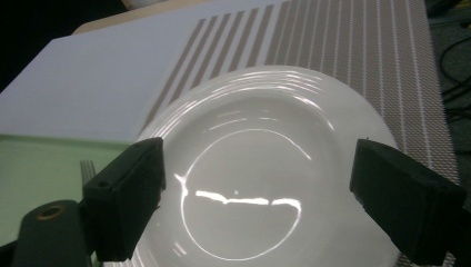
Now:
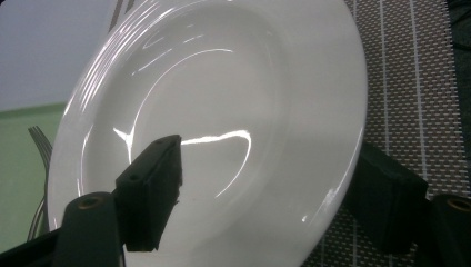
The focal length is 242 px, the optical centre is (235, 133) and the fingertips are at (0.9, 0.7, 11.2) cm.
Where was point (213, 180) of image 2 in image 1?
[262, 240]
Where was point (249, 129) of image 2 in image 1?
[298, 198]
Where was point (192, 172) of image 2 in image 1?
[240, 230]
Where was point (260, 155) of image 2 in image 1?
[310, 224]
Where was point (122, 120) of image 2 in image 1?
[178, 169]
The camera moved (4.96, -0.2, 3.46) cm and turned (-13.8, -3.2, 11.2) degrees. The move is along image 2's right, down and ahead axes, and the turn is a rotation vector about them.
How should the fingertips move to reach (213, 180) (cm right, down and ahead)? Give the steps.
Same point in image 1: (262, 240)
Lens distortion: small
Without the rotation = (262, 240) rotated by (13.8, 3.2, -11.2) degrees = (287, 169)
Disparity in x = 287 - 213 = 74 px
Pixels from centre = 287 - 235 = 52 px
Depth = (focal length × move right - pixels from centre × move ahead) / disparity = (242 × 4.96 - 52 × 3.46) / 74 = (1200.32 - 179.92) / 74 = 1020.4 / 74 = 13.8 cm
Right of the camera = (x - centre x) × depth / focal length = (213 - 235) × 13.8 / 242 = -1.3 cm
Down from the camera = (y - centre y) × depth / focal length = (180 - 133) × 13.8 / 242 = 2.7 cm
From the fingertips = (right, down, depth) - fingertips = (-1.3, 2.7, 13.8) - (0.9, 0.7, 11.2) = (-2.2, 2.0, 2.6) cm
Is that point where the fingertips would close? no
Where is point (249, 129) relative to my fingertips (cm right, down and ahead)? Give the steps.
Same point in image 1: (298, 198)
Lens distortion: small
Without the rotation = (298, 198) rotated by (13.8, 3.2, -11.2) degrees = (316, 125)
Disparity in x = 316 - 249 = 67 px
Pixels from centre = 316 - 235 = 81 px
Depth = (focal length × move right - pixels from centre × move ahead) / disparity = (242 × 4.96 - 81 × 3.46) / 67 = (1200.32 - 280.26) / 67 = 920.06 / 67 = 13.7 cm
Right of the camera = (x - centre x) × depth / focal length = (249 - 235) × 13.7 / 242 = 0.8 cm
Down from the camera = (y - centre y) × depth / focal length = (129 - 133) × 13.7 / 242 = -0.2 cm
From the fingertips = (right, down, depth) - fingertips = (0.8, -0.2, 13.7) - (0.9, 0.7, 11.2) = (-0.1, -0.9, 2.5) cm
Is that point where the fingertips would close? no
